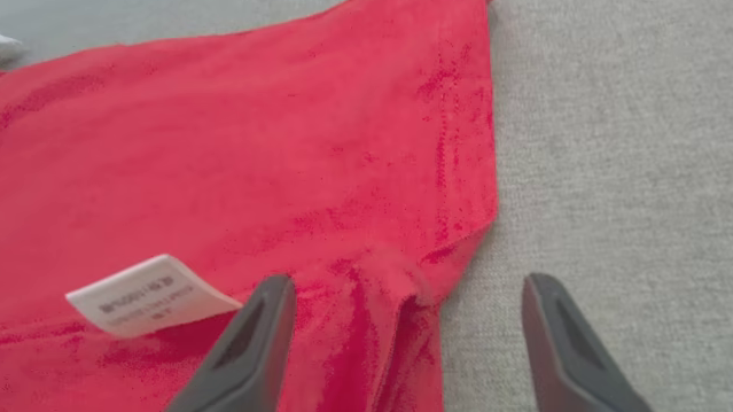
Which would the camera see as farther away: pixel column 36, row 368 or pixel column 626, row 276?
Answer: pixel column 36, row 368
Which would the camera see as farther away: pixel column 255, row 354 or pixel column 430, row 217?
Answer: pixel column 430, row 217
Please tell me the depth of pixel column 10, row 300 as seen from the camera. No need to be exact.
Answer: 197 millimeters
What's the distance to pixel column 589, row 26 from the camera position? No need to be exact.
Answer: 220 millimeters
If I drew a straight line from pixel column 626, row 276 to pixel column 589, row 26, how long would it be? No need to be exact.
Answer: 118 millimeters
